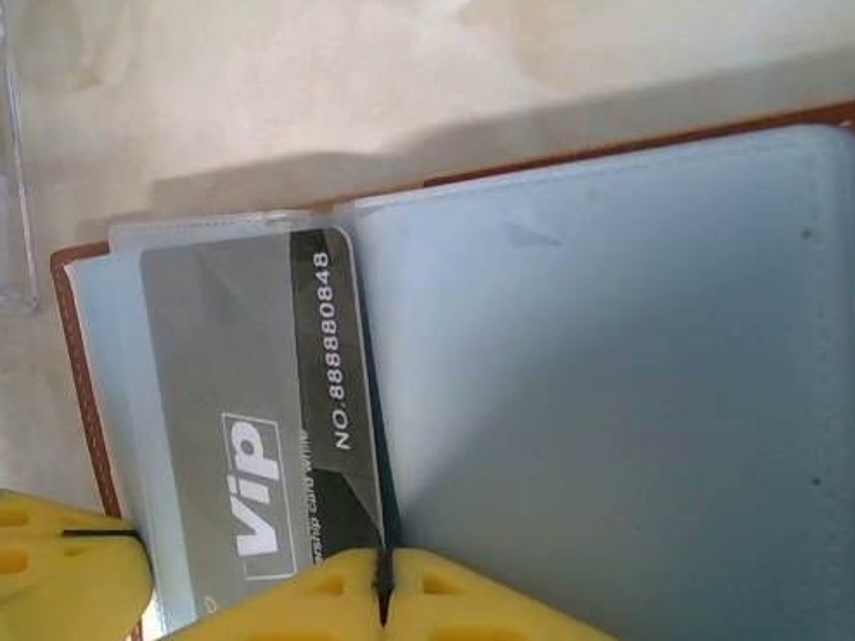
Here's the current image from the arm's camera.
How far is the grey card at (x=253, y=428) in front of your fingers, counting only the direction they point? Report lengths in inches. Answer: roughly 0.8 inches
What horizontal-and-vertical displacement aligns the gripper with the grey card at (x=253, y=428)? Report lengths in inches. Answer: 0.8 inches to the left, 0.5 inches up
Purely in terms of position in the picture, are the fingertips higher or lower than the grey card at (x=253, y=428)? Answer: lower
